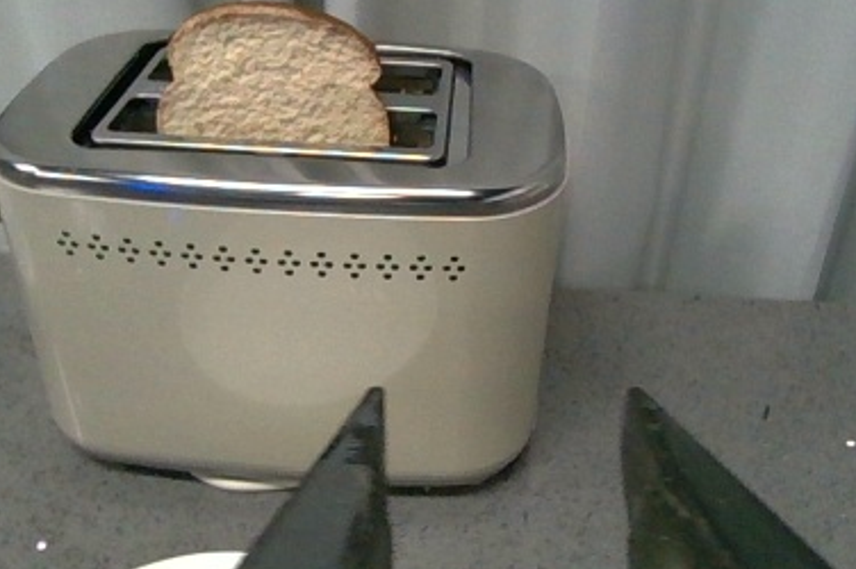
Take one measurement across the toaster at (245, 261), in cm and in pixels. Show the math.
True size: about 23.6 cm
Opposite edges: (9, 247), (552, 280)
Size in pixels = sqrt((552 - 9)^2 + (280 - 247)^2) = 544 px
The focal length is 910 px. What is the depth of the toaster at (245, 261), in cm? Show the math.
Depth = focal length * true size / size in pixels = 910 * 23.6 / 544 = 39.5 cm
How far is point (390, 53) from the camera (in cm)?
47.0
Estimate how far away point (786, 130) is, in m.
0.56
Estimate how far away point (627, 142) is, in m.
0.58
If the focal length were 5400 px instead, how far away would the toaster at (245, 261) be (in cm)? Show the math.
Depth = focal length * true size / size in pixels = 5400 * 23.6 / 544 = 234.3 cm
